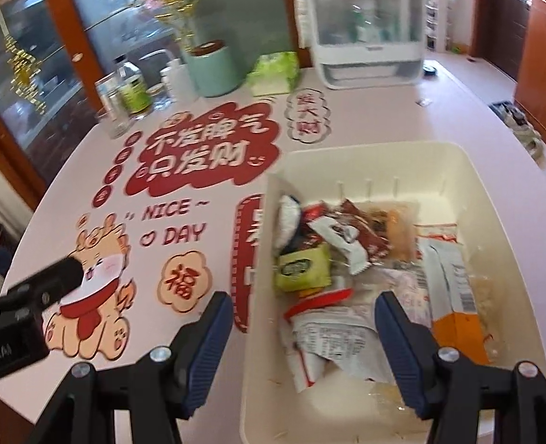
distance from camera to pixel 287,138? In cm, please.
51.0 cm

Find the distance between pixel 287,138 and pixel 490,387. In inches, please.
19.6 in

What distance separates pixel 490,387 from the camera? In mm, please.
57 mm

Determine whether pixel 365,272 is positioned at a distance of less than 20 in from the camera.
yes

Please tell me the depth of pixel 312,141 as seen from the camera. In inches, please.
19.2 in

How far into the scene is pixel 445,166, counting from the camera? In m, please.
0.320 m

